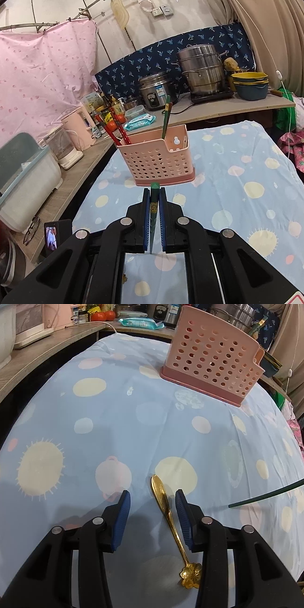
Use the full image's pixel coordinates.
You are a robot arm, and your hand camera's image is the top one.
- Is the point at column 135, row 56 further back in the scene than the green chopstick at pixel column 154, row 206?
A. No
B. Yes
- B.
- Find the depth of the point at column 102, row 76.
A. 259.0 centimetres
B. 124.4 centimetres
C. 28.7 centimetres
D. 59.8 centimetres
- B.
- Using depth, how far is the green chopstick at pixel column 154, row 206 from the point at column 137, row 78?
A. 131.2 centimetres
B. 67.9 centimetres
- A.
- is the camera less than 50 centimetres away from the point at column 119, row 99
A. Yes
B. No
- B.
